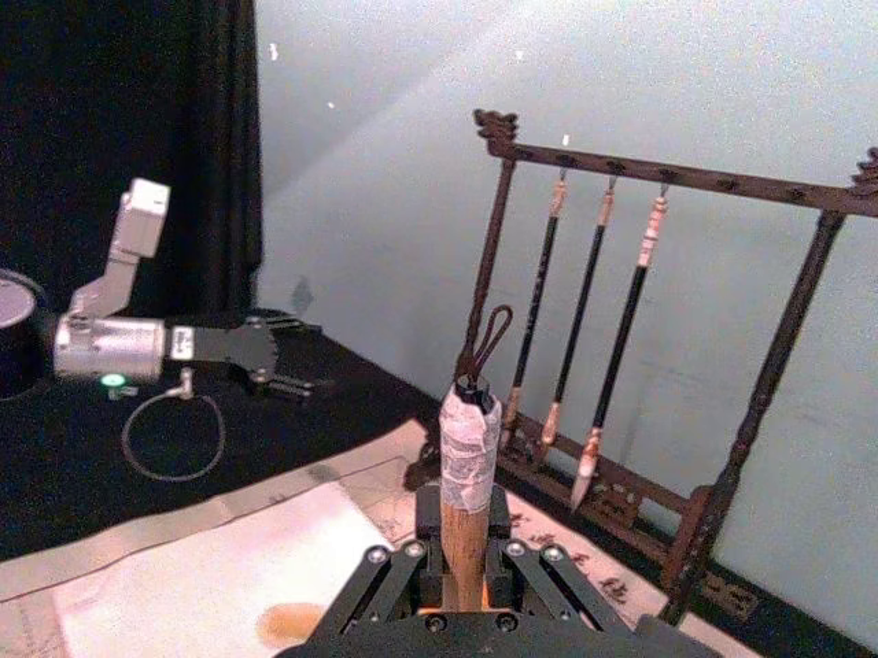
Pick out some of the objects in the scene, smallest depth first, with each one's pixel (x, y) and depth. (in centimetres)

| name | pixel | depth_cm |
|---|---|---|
| white paper sheet | [206, 594] | 39.4 |
| dark wooden brush rack | [616, 492] | 44.9 |
| beige printed mat | [371, 474] | 56.6 |
| black curtain | [98, 98] | 87.3 |

